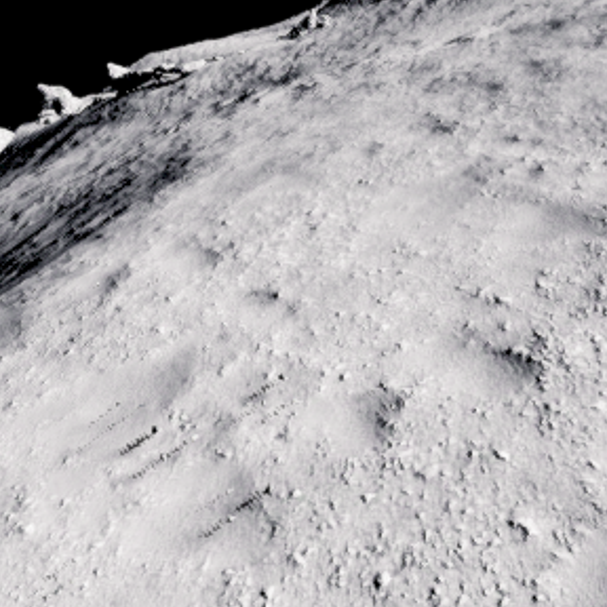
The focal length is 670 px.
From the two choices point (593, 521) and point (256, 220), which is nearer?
point (593, 521)

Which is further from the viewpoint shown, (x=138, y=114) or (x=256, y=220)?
(x=138, y=114)

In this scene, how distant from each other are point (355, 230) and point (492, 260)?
6.29ft

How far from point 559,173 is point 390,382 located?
3.67 meters

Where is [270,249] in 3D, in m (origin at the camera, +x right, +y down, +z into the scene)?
(-0.33, -0.60, 7.79)

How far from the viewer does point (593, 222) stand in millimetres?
6103

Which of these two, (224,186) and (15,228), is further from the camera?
(15,228)

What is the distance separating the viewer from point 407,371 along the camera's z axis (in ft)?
16.9

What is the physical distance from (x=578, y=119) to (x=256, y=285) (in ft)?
16.2

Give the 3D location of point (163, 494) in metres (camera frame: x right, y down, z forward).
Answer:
(-0.95, 1.34, 4.82)

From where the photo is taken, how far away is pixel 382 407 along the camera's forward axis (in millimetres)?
4915

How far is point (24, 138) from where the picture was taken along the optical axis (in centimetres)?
5236

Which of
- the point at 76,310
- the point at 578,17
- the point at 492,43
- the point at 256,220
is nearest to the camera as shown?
the point at 76,310

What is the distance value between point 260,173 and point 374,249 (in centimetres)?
403

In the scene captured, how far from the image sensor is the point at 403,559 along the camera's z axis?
12.3ft

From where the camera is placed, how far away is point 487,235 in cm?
655

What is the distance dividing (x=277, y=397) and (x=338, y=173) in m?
4.62

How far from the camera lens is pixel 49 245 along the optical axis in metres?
12.6

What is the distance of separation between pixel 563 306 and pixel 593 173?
2549 millimetres

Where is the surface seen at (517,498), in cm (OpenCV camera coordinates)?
(127, 116, 381)

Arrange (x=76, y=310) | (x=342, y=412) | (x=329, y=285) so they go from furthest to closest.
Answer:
(x=76, y=310) > (x=329, y=285) > (x=342, y=412)

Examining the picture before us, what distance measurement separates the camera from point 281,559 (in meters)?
4.06

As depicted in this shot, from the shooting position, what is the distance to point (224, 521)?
14.6ft
